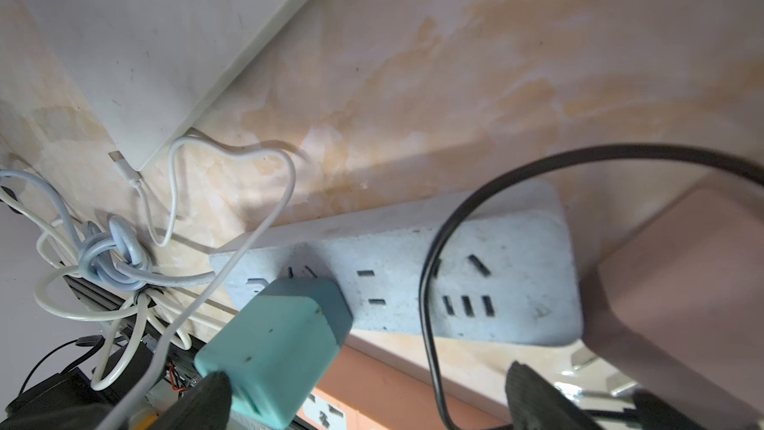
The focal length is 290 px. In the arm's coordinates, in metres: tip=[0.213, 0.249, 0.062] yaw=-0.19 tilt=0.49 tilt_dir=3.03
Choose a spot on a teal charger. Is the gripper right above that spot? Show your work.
Teal charger: pixel (276, 348)
Spot straight below the gripper: (401, 332)
Offset right in the picture ~ -0.031 m
Offset up in the picture ~ 0.010 m (as if seen from straight overhead; perspective puts the point's pixel below the landing spot)
Picture right, in the arm's axes = (cos(yaw), sin(yaw)) = (cos(-0.19), sin(-0.19)) = (0.982, -0.189)
Picture up, in the arm's axes = (-sin(yaw), cos(yaw)) = (0.189, 0.982)
Move = offset right * picture right + offset up * picture up = -0.031 * (0.982, -0.189) + 0.010 * (0.189, 0.982) = (-0.029, 0.016) m
Goal = tip + move = (0.213, 0.249) + (-0.029, 0.016) = (0.184, 0.265) m
Distance to move = sqrt((-0.029)**2 + 0.016**2) = 0.033 m
Lined up (within 0.02 m)? 0.033 >= 0.02, so no
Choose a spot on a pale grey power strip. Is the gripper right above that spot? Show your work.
Pale grey power strip: pixel (505, 284)
Spot straight below the gripper: (401, 332)
Offset right in the picture ~ 0.031 m
Offset up in the picture ~ 0.034 m
Picture right, in the arm's axes = (cos(yaw), sin(yaw)) = (cos(-0.19), sin(-0.19)) = (0.982, -0.189)
Picture up, in the arm's axes = (-sin(yaw), cos(yaw)) = (0.189, 0.982)
Move = offset right * picture right + offset up * picture up = 0.031 * (0.982, -0.189) + 0.034 * (0.189, 0.982) = (0.037, 0.028) m
Goal = tip + move = (0.213, 0.249) + (0.037, 0.028) = (0.250, 0.277) m
Distance to move = sqrt(0.037**2 + 0.028**2) = 0.046 m
Lined up (within 0.02 m)? 0.046 >= 0.02, so no
